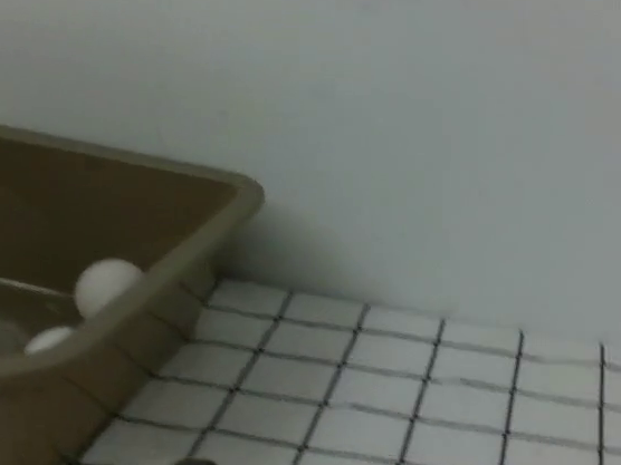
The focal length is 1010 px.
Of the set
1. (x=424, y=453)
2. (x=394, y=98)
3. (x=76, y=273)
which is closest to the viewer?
(x=424, y=453)

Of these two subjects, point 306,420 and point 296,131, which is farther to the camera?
point 296,131

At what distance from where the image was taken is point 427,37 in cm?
55.1

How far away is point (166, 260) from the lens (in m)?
0.468

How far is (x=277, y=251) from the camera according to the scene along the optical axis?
63.5cm

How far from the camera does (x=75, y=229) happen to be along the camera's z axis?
23.92 inches

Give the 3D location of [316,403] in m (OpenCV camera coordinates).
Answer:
(0.003, 0.089, 0.527)

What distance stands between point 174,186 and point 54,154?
0.074m

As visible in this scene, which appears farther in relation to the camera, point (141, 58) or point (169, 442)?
point (141, 58)

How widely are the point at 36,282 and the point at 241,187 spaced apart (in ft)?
0.504

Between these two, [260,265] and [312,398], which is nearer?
[312,398]

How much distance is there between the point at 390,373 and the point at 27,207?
23.4cm

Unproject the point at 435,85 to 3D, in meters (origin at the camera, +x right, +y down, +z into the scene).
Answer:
(0.069, -0.082, 0.560)

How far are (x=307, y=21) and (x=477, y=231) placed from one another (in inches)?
6.06

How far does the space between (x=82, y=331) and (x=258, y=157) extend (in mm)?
227

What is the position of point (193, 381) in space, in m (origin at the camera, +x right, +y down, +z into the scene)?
(-0.061, 0.079, 0.542)

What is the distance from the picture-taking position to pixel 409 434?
0.504 metres

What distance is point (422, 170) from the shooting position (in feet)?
1.913

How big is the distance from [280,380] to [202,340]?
0.195 ft

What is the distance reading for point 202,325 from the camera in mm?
597

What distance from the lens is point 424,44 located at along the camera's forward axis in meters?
0.552

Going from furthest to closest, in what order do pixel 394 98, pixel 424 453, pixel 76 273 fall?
pixel 76 273, pixel 394 98, pixel 424 453

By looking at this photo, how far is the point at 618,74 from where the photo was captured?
0.527m
